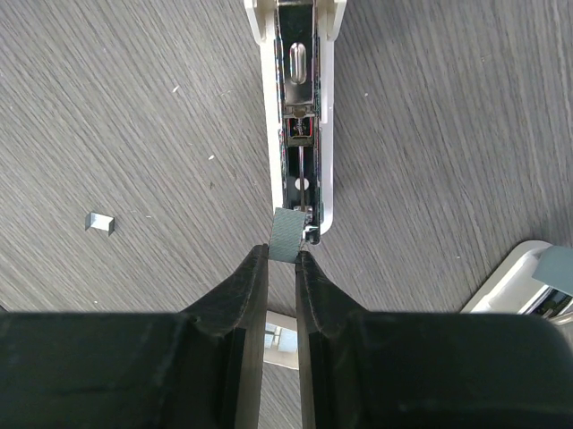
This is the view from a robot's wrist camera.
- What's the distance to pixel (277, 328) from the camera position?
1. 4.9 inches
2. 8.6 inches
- 2. 8.6 inches
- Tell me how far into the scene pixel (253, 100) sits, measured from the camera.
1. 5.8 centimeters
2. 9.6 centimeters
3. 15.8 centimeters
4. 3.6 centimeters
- 3. 15.8 centimeters
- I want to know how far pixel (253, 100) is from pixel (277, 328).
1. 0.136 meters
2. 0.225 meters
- 1. 0.136 meters
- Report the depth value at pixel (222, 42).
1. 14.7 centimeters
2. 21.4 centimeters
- 1. 14.7 centimeters
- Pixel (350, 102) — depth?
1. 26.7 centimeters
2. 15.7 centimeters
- 2. 15.7 centimeters
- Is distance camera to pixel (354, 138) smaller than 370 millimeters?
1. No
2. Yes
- 2. Yes
